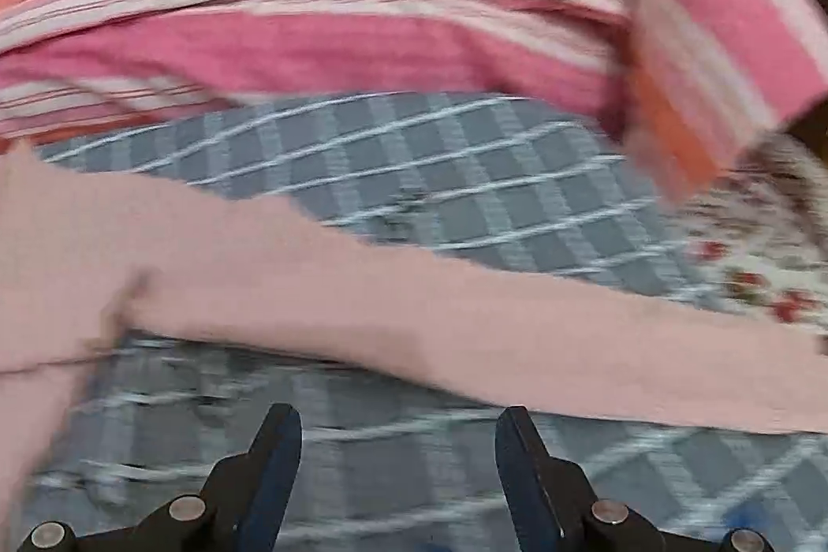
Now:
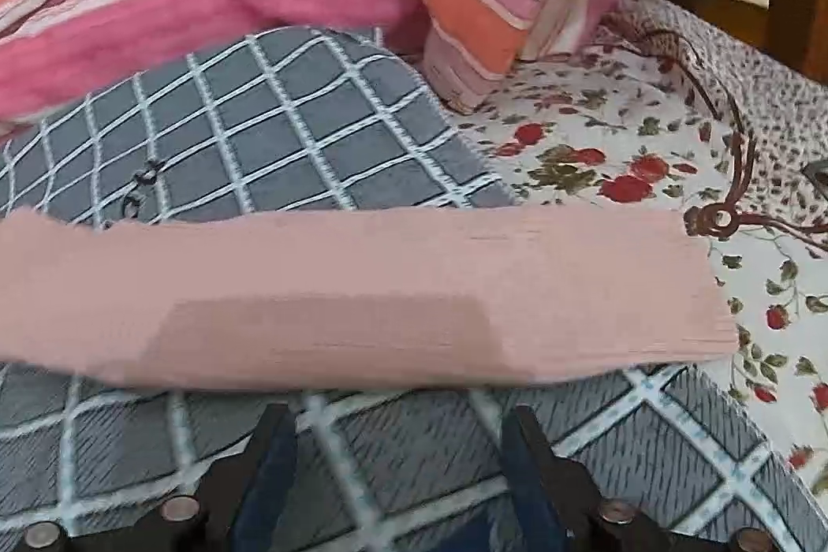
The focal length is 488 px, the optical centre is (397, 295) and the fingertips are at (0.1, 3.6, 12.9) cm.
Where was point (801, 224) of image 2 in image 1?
out of view
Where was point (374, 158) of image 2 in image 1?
[623, 245]
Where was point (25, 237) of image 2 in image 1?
[278, 227]
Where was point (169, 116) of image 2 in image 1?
[418, 148]
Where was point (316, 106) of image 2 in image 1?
[569, 183]
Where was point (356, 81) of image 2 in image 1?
[606, 173]
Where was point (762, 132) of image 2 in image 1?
out of view
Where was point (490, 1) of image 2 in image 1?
[704, 138]
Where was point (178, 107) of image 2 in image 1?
[427, 143]
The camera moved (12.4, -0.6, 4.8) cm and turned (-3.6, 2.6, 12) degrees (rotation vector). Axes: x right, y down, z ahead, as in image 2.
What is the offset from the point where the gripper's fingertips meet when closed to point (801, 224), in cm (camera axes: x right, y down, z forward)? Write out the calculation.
In image 1: out of view, so can't triangulate
Estimated depth ≈ 15.0 cm
Right of the camera ≈ 16.8 cm
Down from the camera ≈ -3.0 cm
From the fingertips = (right, down, depth) - fingertips = (16.8, -3.0, 15.0) - (0.1, 3.6, 12.9) = (16.7, -6.6, 2.1) cm
Between the fingers? no
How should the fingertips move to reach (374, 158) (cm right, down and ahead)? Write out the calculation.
In image 1: (623, 245)
Lens distortion: too large to triangulate
Estimated depth ≈ 23.2 cm
Right of the camera ≈ -1.2 cm
Down from the camera ≈ -6.7 cm
From the fingertips = (right, down, depth) - fingertips = (-1.2, -6.7, 23.2) - (0.1, 3.6, 12.9) = (-1.3, -10.3, 10.3) cm
Between the fingers? no
